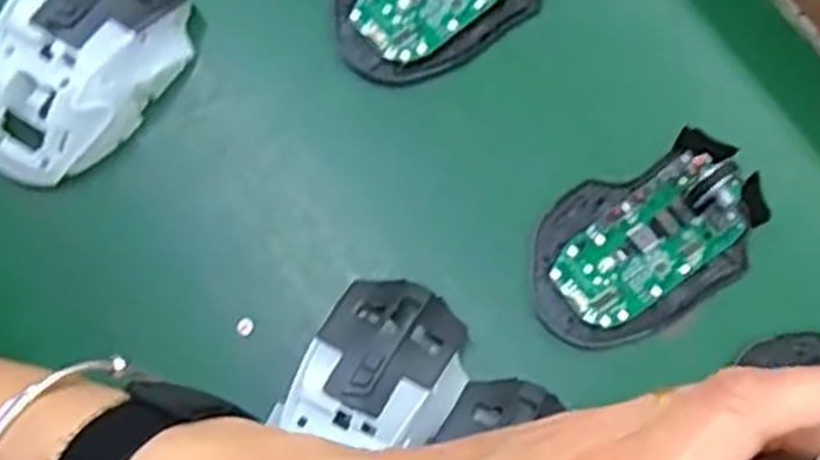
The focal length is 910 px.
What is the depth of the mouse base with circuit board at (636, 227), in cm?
41.4
